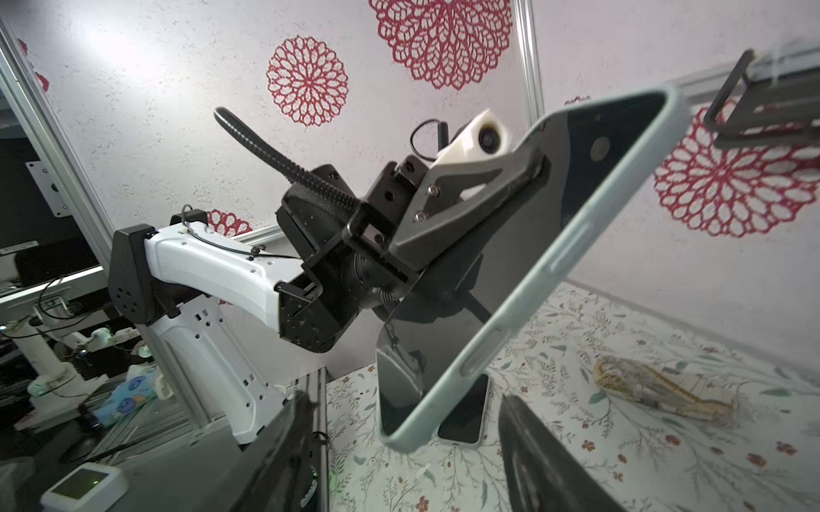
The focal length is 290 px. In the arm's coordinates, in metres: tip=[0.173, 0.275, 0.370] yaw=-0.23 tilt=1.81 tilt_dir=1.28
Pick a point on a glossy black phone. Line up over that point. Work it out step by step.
Glossy black phone: pixel (577, 169)
Where the gripper would land: (412, 437)
Error right in the image ≈ 0.078 m
Error up in the image ≈ 0.025 m
Image right, in the arm's axes = (cos(yaw), sin(yaw)) = (cos(-0.23), sin(-0.23)) = (0.974, -0.228)
Image up, in the arm's axes = (-sin(yaw), cos(yaw)) = (0.228, 0.974)
Move = error right · image right + error up · image up = 0.078 · (0.974, -0.228) + 0.025 · (0.228, 0.974) = (0.082, 0.007) m
New position = tip + move = (0.173, 0.275) + (0.082, 0.007) = (0.255, 0.282) m
Length of the move = √(0.082² + 0.007²) = 0.082 m
Lined up before moving (within 0.02 m)? 0.082 ≥ 0.02, so no
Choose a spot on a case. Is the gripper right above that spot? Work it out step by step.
Case: pixel (572, 248)
Where the gripper would land: (412, 437)
Error right in the image ≈ 0.063 m
Error up in the image ≈ 0.004 m
Image right, in the arm's axes = (cos(yaw), sin(yaw)) = (cos(-0.23), sin(-0.23)) = (0.974, -0.228)
Image up, in the arm's axes = (-sin(yaw), cos(yaw)) = (0.228, 0.974)
Move = error right · image right + error up · image up = 0.063 · (0.974, -0.228) + 0.004 · (0.228, 0.974) = (0.062, -0.010) m
New position = tip + move = (0.173, 0.275) + (0.062, -0.010) = (0.235, 0.265) m
Length of the move = √(0.062² + (-0.010)²) = 0.063 m
Lined up (within 0.02 m)? 0.063 ≥ 0.02, so no
